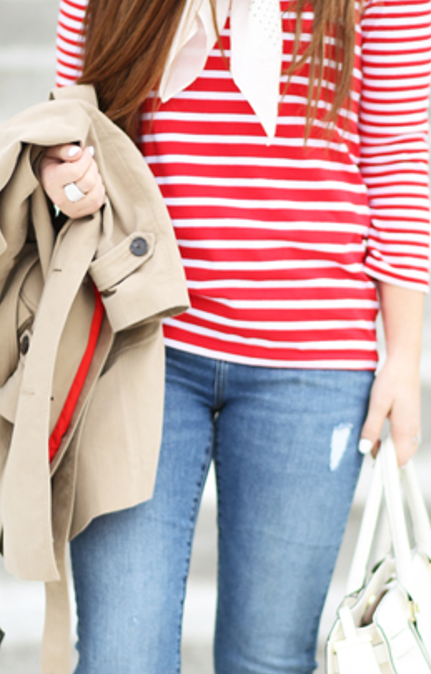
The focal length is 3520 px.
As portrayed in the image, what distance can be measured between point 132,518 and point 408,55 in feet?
2.28

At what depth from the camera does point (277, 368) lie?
14.5ft

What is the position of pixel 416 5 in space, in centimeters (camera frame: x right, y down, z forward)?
(26, -43, 452)

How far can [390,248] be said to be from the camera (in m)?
4.54

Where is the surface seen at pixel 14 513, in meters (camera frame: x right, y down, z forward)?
(-0.25, 0.21, 4.29)

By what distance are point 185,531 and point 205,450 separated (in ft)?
0.36

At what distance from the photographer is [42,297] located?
14.2 ft

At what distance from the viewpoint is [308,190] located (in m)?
4.42

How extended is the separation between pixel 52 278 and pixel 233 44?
369 millimetres

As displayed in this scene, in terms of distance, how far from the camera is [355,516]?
7.29 metres

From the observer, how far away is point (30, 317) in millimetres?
4400

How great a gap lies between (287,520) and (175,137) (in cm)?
50

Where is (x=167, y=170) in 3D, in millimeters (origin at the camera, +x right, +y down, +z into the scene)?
(-61, -209, 4425)

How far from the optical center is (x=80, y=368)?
4370 millimetres

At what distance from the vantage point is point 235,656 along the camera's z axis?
15.0 feet

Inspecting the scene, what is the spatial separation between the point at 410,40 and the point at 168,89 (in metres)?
0.34

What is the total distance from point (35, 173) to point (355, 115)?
18.7 inches

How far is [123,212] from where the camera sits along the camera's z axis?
4.30m
